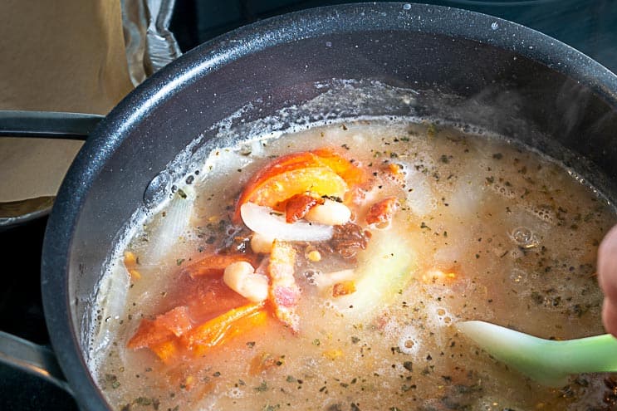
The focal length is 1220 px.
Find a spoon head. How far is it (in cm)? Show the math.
Location: (516, 350)
Edges: (458, 321), (567, 379)
Apparent size = √((567 - 458)² + (379 - 321)²) = 123 px
True size ≈ 4.5 cm
Distance = focal length · true size / apparent size = 1220 · 4.5 / 123 = 44.6 cm
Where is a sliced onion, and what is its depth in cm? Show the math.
Location: (281, 225)
Edges: (240, 212), (330, 237)
Apparent size = √((330 - 240)² + (237 - 212)²) = 93 px
True size ≈ 3.8 cm
Distance = focal length · true size / apparent size = 1220 · 3.8 / 93 = 49.8 cm
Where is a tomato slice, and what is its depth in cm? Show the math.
Location: (301, 178)
Edges: (240, 194), (358, 166)
Apparent size = √((358 - 240)² + (194 - 166)²) = 121 px
True size ≈ 5.1 cm
Distance = focal length · true size / apparent size = 1220 · 5.1 / 121 = 51.4 cm
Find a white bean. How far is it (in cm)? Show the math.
Location: (330, 213)
Edges: (306, 214), (350, 212)
Apparent size = √((350 - 306)² + (214 - 212)²) = 44 px
True size ≈ 1.8 cm
Distance = focal length · true size / apparent size = 1220 · 1.8 / 44 = 49.9 cm
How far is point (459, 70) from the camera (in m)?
0.517
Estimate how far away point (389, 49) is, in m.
0.509
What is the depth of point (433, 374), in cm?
45.8
